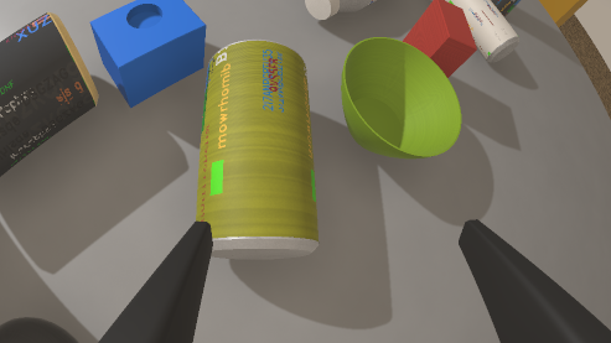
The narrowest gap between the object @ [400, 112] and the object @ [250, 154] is 23 mm.
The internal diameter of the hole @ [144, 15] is 25 mm.
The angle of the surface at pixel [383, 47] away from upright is 17 deg.
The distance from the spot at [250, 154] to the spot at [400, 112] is 164 mm.
